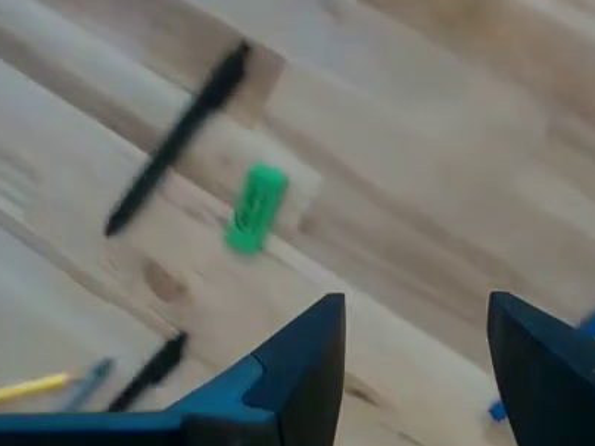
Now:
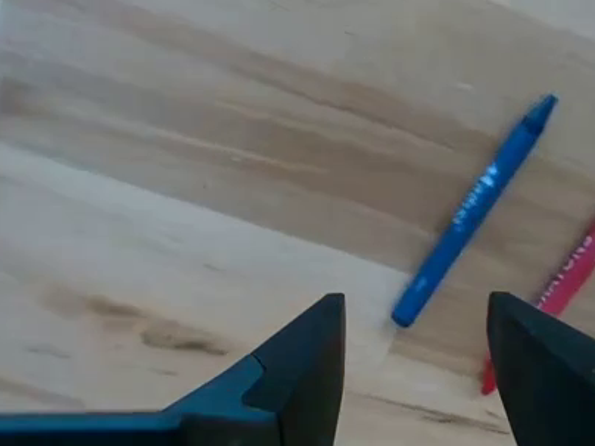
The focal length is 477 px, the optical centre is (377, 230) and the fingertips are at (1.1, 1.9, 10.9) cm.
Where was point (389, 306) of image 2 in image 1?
[490, 404]
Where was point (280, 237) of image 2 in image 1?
[433, 342]
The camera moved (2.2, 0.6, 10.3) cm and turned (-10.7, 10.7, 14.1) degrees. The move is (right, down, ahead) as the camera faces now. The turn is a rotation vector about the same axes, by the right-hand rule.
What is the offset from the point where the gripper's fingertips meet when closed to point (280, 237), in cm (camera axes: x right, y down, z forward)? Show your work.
Same point in image 1: (433, 342)
Lens distortion: small
With the camera's turn undone = (433, 342) rotated by (10.7, -10.7, -14.1) degrees = (358, 245)
Disparity in x = 358 − 280 = 78 px
Pixels from centre = 358 − 377 = -19 px
Depth = (focal length × move right − pixels from centre × move ahead) / disparity = (477 × 2.2 − (-19) × 10.3) / 78 = (1049.4 − (-195.7)) / 78 = 1245.1 / 78 = 16.0 cm
Right of the camera = (x − centre x) × depth / focal length = (280 − 377) × 16.0 / 477 = -3.3 cm
Down from the camera = (y − centre y) × depth / focal length = (237 − 230) × 16.0 / 477 = 0.2 cm
Offset = (right, down, depth) − fingertips = (-3.3, 0.2, 16.0) − (1.1, 1.9, 10.9) = (-4.4, -1.7, 5.1) cm
Between the fingers? no
